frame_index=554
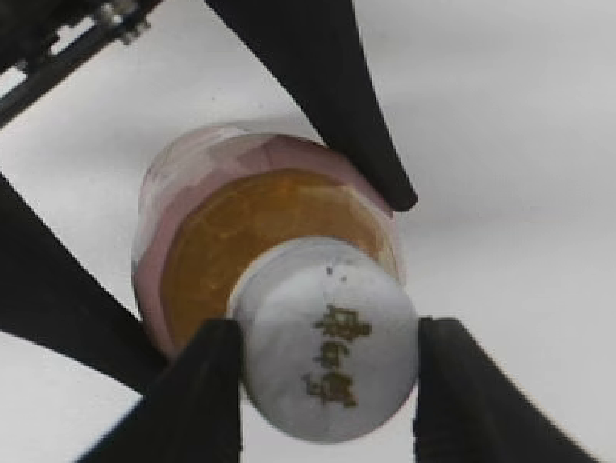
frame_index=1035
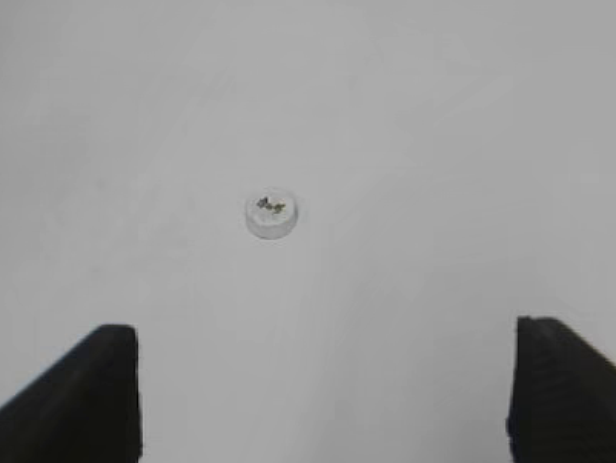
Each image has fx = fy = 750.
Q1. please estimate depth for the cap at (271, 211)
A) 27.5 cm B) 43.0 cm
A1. B)

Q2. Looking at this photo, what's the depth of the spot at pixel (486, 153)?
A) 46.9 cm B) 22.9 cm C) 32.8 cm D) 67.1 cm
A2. A)

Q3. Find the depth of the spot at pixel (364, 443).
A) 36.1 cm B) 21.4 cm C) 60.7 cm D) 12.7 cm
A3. A)

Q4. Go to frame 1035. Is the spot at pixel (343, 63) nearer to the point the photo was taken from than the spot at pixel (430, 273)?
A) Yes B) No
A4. B)

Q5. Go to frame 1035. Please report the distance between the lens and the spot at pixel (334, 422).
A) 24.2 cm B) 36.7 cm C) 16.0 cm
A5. B)

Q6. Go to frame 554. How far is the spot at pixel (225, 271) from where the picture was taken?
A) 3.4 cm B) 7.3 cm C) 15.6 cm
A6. C)

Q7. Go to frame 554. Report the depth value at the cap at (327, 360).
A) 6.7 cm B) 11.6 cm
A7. B)

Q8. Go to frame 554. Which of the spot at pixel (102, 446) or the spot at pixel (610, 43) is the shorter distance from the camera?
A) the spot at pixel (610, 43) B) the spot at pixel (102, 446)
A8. B)

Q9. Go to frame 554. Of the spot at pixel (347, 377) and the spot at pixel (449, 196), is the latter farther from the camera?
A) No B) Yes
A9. B)

